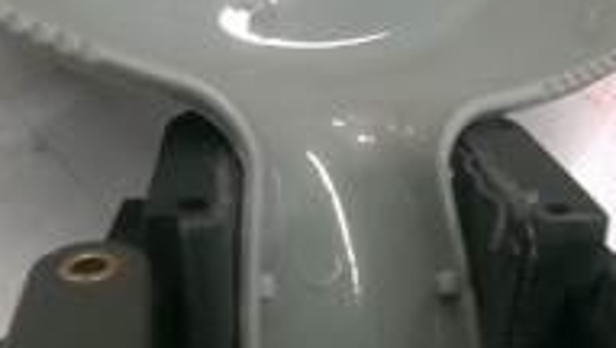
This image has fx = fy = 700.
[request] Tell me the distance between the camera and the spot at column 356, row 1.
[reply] 12.8 centimeters
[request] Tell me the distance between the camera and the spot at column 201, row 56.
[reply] 11.3 centimeters
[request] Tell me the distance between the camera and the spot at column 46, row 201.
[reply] 13.2 centimeters
